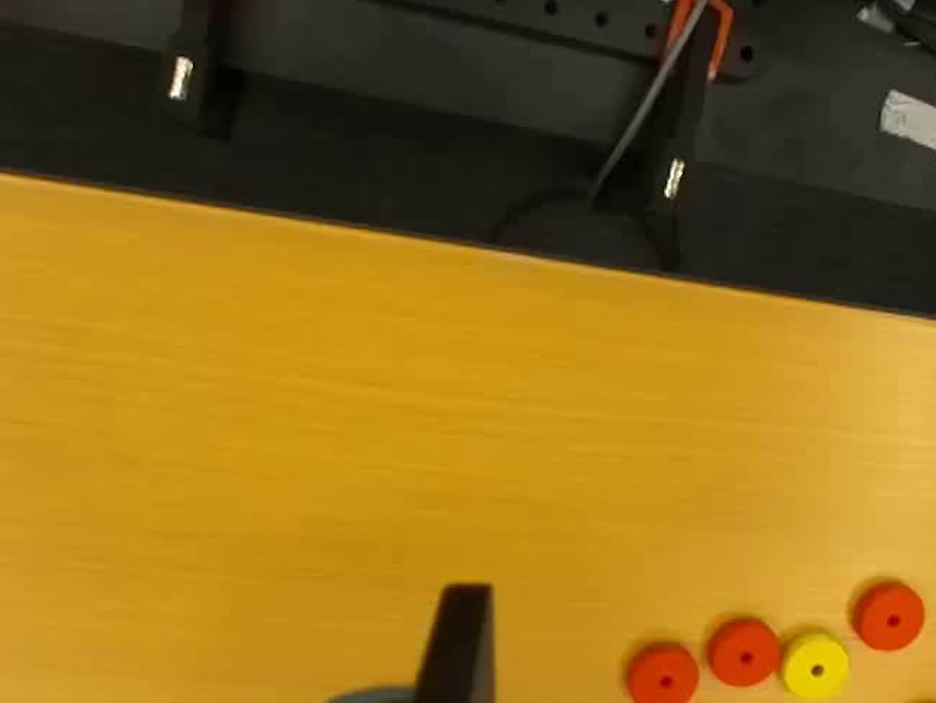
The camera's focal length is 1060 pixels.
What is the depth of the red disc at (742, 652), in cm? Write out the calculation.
Actual span ≈ 3.7 cm
Endpoints: (711, 668), (776, 636)
Apparent span = √((776 − 711)² + (668 − 636)²) = 72 px
Depth = focal length × actual span ÷ apparent span = 1060 × 3.7 ÷ 72 = 54.5 cm
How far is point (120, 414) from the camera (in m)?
0.46
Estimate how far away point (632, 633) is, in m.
0.54
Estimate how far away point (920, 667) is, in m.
0.58
